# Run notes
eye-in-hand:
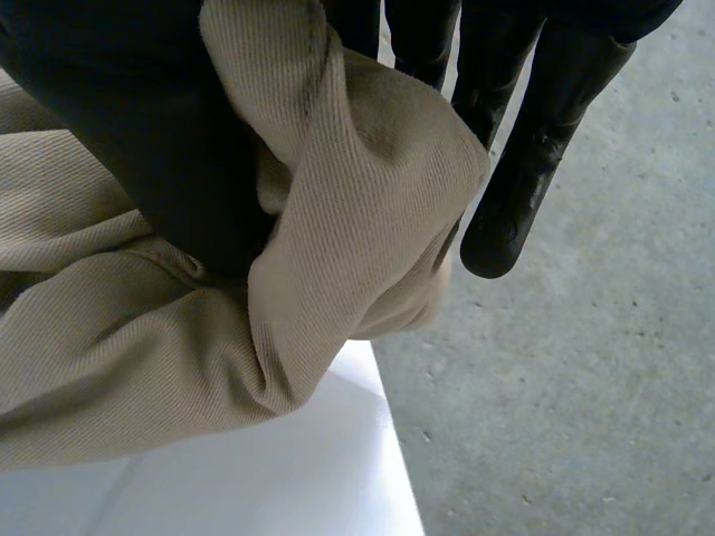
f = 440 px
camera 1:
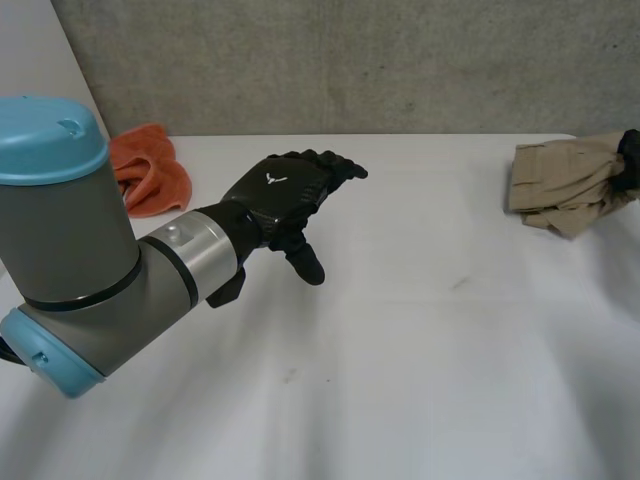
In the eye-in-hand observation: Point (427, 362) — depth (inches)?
About 20.1 in
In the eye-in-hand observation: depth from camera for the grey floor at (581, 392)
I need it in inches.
About 21.0 in
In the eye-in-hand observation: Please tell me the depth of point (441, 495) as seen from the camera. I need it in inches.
About 21.7 in
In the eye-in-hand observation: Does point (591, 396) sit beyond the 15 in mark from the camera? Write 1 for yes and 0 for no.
1
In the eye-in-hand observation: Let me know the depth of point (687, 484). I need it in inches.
About 22.5 in
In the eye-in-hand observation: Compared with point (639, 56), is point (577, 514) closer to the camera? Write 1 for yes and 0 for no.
0
